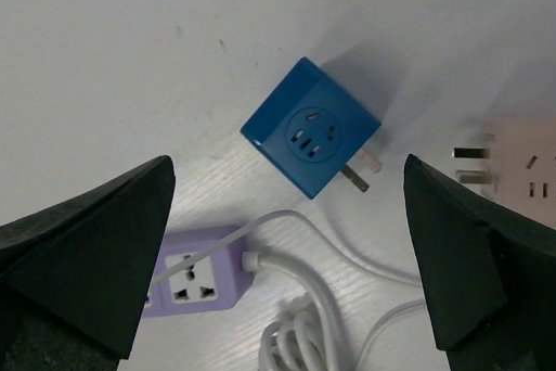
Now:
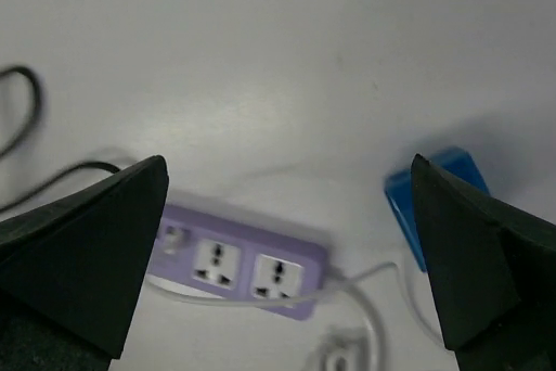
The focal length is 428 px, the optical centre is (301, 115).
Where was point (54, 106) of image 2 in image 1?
out of view
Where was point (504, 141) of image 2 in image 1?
[361, 41]
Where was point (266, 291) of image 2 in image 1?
[185, 292]
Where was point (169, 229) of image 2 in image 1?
hidden
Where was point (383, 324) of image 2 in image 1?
[324, 279]
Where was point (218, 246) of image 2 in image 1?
hidden
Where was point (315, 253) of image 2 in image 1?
[223, 233]
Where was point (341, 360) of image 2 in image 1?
[291, 332]
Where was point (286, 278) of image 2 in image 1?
[198, 269]
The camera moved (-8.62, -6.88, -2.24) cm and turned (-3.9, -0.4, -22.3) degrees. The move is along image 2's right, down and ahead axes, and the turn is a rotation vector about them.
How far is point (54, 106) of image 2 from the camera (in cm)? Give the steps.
Same point in image 1: out of view, so can't triangulate
Depth ~ 38.9 cm
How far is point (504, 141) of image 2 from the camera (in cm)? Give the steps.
Same point in image 1: (361, 41)
Lens distortion: small
With the camera's turn undone = (361, 41) rotated by (3.9, 0.4, 22.3) degrees = (394, 41)
Shift in x = 394 - 504 = -110 px
Pixels from centre = 394 - 301 = 93 px
Depth = (focal length * move right - pixels from centre * move ahead) / shift = (428 * (-8.62) - 93 * (-2.24)) / (-110) = (-3689.36 - (-208.32)) / (-110) = -3481.04 / (-110) = 31.6 cm
